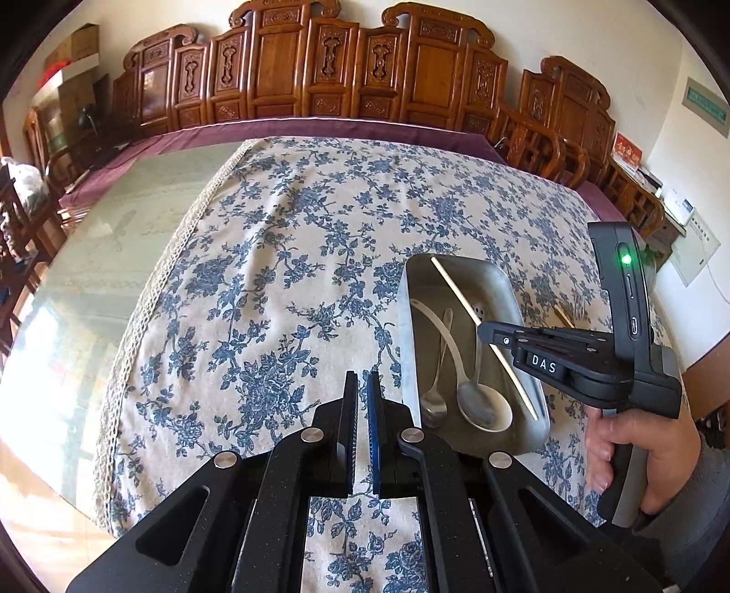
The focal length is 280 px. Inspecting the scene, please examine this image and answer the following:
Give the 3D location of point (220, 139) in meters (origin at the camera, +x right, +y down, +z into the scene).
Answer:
(-0.568, -0.671, 0.847)

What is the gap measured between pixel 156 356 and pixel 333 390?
20.1 cm

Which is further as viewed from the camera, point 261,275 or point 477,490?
point 261,275

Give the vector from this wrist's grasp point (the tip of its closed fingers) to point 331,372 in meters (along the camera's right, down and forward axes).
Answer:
(-0.031, 0.024, 0.132)

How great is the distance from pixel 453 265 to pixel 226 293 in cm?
26.3

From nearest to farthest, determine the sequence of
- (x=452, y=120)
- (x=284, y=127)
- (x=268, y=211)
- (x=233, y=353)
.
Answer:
(x=233, y=353) → (x=268, y=211) → (x=284, y=127) → (x=452, y=120)

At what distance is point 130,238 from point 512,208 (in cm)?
72.0

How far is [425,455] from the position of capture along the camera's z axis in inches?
2.78

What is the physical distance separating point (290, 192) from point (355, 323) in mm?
270

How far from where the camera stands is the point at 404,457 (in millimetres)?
75

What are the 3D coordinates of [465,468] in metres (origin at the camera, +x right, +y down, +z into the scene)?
(0.030, 0.047, 0.070)

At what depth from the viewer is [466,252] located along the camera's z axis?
386 mm

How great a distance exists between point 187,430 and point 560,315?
477 millimetres

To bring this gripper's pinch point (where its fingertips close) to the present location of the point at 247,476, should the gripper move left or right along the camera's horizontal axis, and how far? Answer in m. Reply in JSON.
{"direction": "left", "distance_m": 0.034}

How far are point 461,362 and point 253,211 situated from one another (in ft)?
1.172

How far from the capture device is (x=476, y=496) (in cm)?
6.3

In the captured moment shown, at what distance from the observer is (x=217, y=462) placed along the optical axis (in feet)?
0.207

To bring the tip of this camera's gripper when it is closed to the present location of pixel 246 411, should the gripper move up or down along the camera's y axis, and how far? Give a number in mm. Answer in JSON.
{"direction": "down", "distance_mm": 57}

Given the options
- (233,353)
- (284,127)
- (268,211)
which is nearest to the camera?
(233,353)

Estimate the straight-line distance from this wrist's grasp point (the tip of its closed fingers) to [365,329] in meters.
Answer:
0.164

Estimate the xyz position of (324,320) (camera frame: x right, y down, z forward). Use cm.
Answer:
(-4.3, 1.1, 29.5)

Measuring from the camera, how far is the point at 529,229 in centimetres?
45.3

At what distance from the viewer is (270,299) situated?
11.94 inches

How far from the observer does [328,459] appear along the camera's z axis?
0.075 metres

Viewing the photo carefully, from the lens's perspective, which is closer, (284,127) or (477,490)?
(477,490)

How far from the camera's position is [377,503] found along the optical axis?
195mm

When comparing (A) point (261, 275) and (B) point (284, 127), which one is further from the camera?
(B) point (284, 127)
